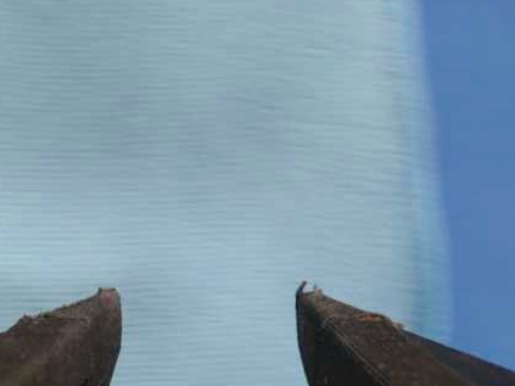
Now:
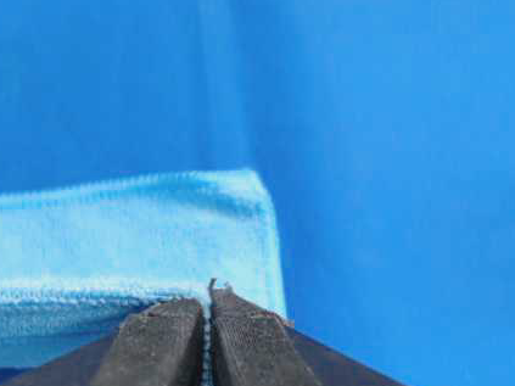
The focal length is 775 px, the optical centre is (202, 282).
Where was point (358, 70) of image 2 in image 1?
out of view
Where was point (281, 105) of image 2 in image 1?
out of view
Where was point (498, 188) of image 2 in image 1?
out of view
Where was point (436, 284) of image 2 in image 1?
[479, 40]
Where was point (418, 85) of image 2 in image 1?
out of view
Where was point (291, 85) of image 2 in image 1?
out of view
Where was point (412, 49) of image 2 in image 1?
out of view
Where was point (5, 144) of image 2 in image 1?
out of view
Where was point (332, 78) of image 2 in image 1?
out of view
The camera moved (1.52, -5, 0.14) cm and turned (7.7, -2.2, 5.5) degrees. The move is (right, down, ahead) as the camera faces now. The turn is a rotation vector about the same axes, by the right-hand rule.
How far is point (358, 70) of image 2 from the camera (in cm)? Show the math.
Same point in image 1: out of view, so can't triangulate
Depth by eye ≈ 25.9 cm
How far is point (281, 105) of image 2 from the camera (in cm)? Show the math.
Same point in image 1: out of view, so can't triangulate
Depth by eye ≈ 25.5 cm
